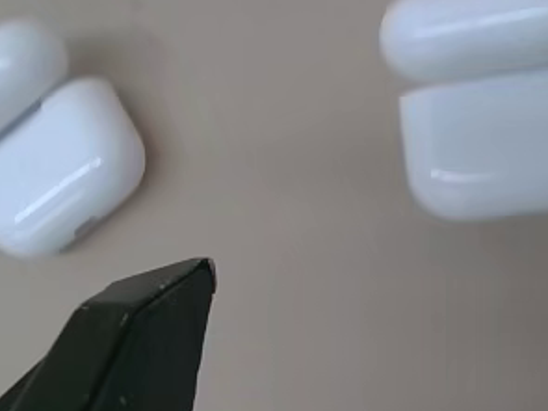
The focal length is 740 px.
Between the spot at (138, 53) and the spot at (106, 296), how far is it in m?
They're about 0.139 meters apart.
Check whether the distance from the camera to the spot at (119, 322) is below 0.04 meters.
No
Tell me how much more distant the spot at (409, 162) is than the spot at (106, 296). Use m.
Around 0.076 meters, I think.
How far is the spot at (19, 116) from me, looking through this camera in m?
Estimated at 0.200 meters.
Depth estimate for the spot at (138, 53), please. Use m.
The camera is 0.212 meters from the spot at (138, 53).
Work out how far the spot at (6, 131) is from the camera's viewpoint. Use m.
The depth is 0.201 meters.
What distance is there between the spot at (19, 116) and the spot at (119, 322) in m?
Around 0.138 meters.
